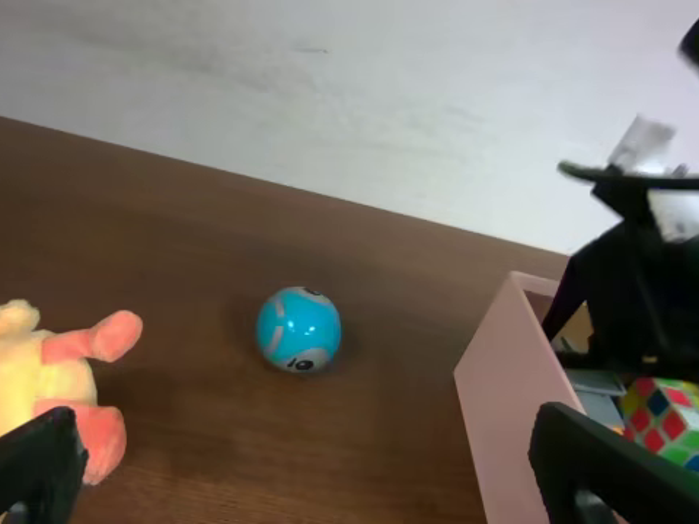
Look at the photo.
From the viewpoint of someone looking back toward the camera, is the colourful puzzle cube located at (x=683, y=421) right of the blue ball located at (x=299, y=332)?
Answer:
no
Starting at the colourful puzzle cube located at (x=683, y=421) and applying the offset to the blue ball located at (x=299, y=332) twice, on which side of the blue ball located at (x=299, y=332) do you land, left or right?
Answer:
left
